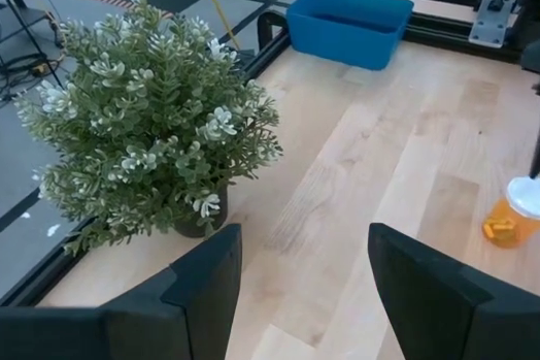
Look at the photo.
Question: In this frame rotated by 180 degrees, is the white cap at (536, 199) to the right or left of the plant? Format: JSON
Answer: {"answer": "left"}

Question: In the camera image, which one lacks the other on its left side: the plant or the white cap at (536, 199)? Format: JSON
Answer: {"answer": "the plant"}

